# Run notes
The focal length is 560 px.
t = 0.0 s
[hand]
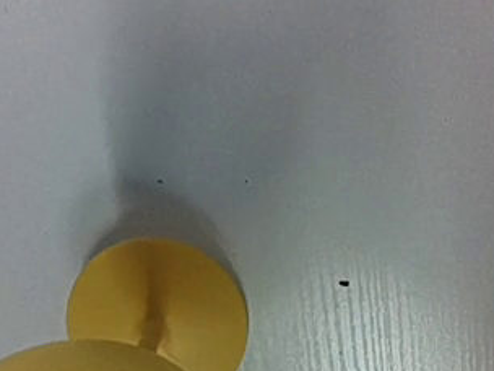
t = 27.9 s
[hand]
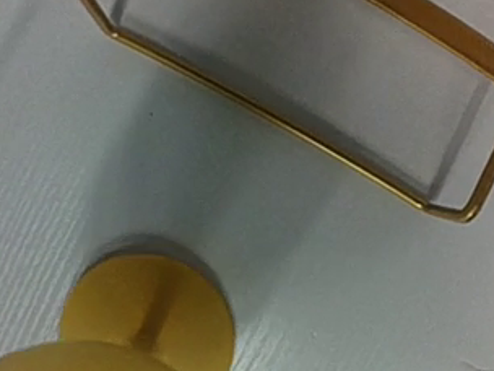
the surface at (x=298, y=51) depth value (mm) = 222
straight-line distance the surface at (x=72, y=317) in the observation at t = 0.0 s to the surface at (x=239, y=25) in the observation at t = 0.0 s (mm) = 135
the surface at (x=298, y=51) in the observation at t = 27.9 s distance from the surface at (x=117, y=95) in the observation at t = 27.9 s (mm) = 75
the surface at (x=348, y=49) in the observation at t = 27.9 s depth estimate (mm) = 222
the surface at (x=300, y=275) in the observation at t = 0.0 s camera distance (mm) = 215
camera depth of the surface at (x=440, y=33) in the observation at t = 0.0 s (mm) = 196
